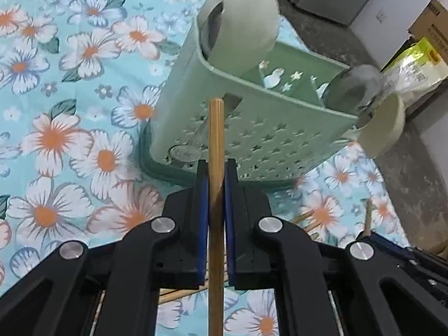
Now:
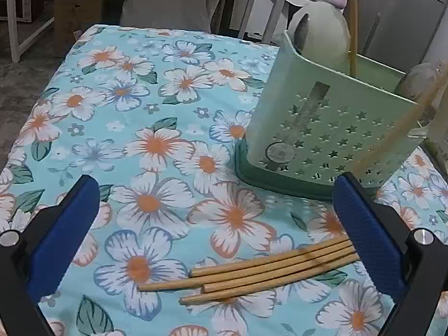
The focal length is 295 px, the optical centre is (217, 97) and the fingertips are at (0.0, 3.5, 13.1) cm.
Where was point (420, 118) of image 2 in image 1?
[352, 126]
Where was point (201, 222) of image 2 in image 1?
[101, 231]
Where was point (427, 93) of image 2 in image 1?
[362, 102]
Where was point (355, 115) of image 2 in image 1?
[273, 126]
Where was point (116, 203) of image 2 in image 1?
[13, 220]
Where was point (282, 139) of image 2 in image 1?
[186, 142]
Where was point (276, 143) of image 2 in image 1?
[180, 145]
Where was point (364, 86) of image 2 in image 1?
[283, 100]
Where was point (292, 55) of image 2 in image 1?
[197, 59]
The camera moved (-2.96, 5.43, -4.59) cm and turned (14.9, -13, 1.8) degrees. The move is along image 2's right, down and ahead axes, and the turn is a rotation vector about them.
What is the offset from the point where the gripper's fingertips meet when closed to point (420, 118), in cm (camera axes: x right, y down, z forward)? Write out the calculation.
Same point in image 1: (352, 126)
Lens distortion: significant, but it mostly cancels in the depth
Corrected for the turn = (352, 126) rotated by (-14.9, 13, -1.8) degrees = (460, 212)
Shift in y = 212 - 118 = 94 px
Pixels from centre = 212 - 97 = 115 px
Depth = (focal length * move down - pixels from centre * move ahead) / shift = (295 * 5.43 - 115 * (-4.59)) / 94 = (1601.85 - (-527.85)) / 94 = 2129.7 / 94 = 22.7 cm
Right of the camera ≈ 18.9 cm
Down from the camera ≈ 2.0 cm
Offset = (right, down, depth) - fingertips = (18.9, 2.0, 22.7) - (0.0, 3.5, 13.1) = (18.9, -1.5, 9.6) cm
If I closed now, would that point be between the fingertips? no
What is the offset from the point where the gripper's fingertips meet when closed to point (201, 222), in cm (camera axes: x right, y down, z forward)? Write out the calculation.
Same point in image 1: (101, 231)
Lens distortion: too large to triangulate
Depth ≈ 22.8 cm
Right of the camera ≈ -1.3 cm
Down from the camera ≈ 10.4 cm
Offset = (right, down, depth) - fingertips = (-1.3, 10.4, 22.8) - (0.0, 3.5, 13.1) = (-1.3, 6.9, 9.7) cm
If I closed now, would that point be between the fingertips? no
